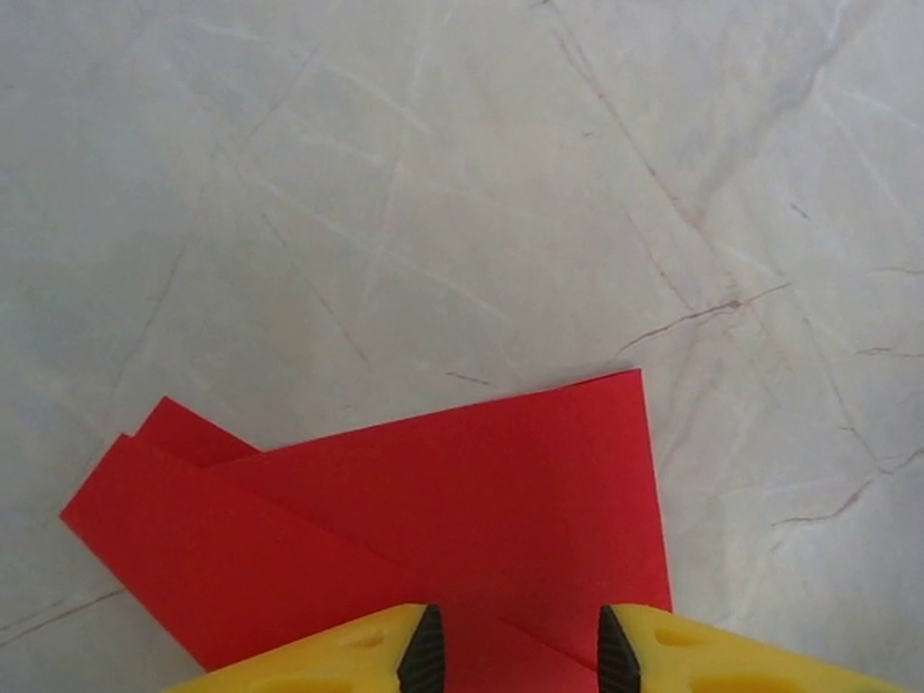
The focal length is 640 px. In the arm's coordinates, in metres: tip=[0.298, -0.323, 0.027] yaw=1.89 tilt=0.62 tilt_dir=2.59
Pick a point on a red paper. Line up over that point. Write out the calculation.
Red paper: at (476, 509)
Going straight down, the gripper lands at: (500, 621)
Offset right in the picture ≈ -0.004 m
Offset up in the picture ≈ 0.018 m
Picture right, in the arm's axes = (cos(yaw), sin(yaw)) = (cos(1.89), sin(1.89)) = (-0.314, 0.949)
Picture up, in the arm's axes = (-sin(yaw), cos(yaw)) = (-0.949, -0.314)
Move = offset right * picture right + offset up * picture up = -0.004 * (-0.314, 0.949) + 0.018 * (-0.949, -0.314) = (-0.016, -0.009) m
Goal = tip + move = (0.298, -0.323) + (-0.016, -0.009) = (0.282, -0.332) m
Distance to move = sqrt((-0.016)^2 + (-0.009)^2) = 0.018 m
Lined up before moving (within 0.02 m)? 0.018 < 0.02, so yes
